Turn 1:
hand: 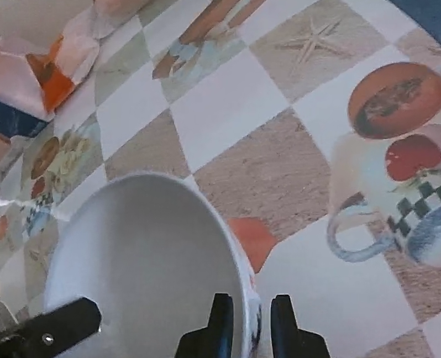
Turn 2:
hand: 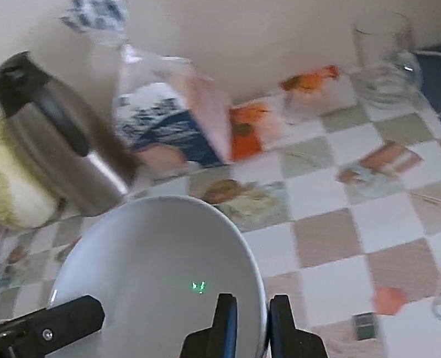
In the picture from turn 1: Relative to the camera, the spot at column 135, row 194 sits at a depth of 5.9 inches.
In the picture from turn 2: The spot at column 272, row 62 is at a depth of 20.4 inches.
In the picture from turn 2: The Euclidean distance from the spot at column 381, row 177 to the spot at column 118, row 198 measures 15.1 inches.
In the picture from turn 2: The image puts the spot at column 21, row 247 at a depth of 22.3 inches.
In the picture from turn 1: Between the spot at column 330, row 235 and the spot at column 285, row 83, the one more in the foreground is the spot at column 330, row 235.
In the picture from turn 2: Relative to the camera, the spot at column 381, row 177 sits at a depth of 13.9 inches.
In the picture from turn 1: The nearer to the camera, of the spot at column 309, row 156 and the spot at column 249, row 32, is the spot at column 309, row 156.
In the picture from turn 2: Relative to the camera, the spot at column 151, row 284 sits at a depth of 6.3 inches.
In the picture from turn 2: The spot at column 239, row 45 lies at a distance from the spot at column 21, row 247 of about 21.0 inches.
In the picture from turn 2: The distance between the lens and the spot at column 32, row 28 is 18.0 inches.
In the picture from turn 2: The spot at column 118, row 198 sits 20.5 inches from the camera.
